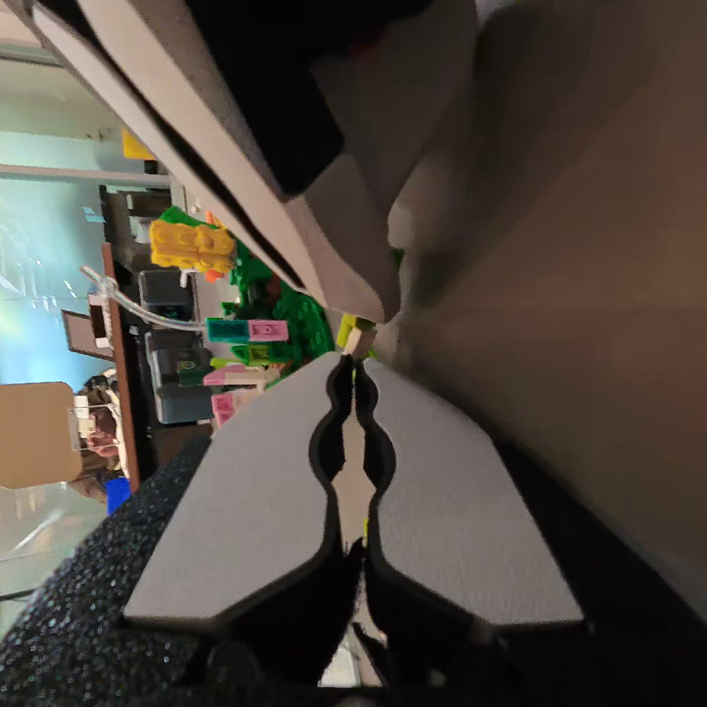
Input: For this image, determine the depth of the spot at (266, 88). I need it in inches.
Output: approximately 2.7 inches
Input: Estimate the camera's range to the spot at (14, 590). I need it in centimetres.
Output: approximately 323.5 centimetres
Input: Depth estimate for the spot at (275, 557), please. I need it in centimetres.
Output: approximately 6.9 centimetres
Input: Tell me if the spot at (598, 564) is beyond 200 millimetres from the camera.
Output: no
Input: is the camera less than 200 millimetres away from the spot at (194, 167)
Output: yes
